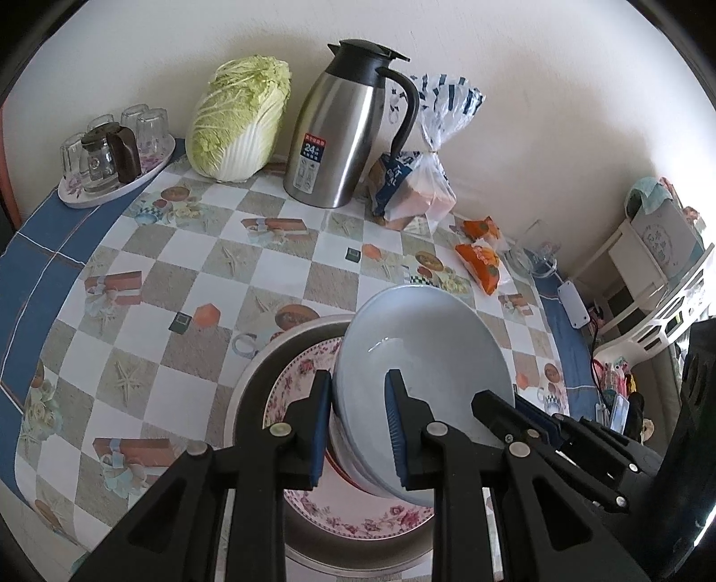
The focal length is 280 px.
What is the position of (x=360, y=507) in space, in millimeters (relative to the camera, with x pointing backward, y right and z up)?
(-182, 3, -163)

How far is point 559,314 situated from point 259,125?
0.70 m

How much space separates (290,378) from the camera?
0.705 feet

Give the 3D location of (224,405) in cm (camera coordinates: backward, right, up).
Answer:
(-22.8, -12.5, -9.3)

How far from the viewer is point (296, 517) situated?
0.15 metres

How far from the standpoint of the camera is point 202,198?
1.162 feet

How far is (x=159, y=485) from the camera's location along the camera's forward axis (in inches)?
1.90

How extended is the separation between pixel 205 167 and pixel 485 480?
472 mm

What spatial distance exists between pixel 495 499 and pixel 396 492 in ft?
0.17

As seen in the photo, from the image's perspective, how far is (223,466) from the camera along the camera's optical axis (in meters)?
0.07

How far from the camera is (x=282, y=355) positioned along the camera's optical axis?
218 millimetres

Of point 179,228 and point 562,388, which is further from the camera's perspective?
point 562,388

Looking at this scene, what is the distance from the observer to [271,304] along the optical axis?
0.30 metres

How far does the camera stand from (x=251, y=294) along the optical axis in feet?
0.99

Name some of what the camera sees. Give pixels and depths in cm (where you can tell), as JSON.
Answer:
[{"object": "napa cabbage", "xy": [241, 120], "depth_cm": 28.5}, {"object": "steel thermos jug", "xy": [339, 130], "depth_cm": 32.9}, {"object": "glass pitcher", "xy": [534, 257]}, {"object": "floral plate", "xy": [295, 381], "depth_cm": 21.9}, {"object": "metal basin", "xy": [259, 358], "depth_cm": 20.6}]

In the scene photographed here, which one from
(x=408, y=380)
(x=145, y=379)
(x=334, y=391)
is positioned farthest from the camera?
(x=145, y=379)

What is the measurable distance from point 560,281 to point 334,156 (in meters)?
0.65

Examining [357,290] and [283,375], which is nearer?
[283,375]
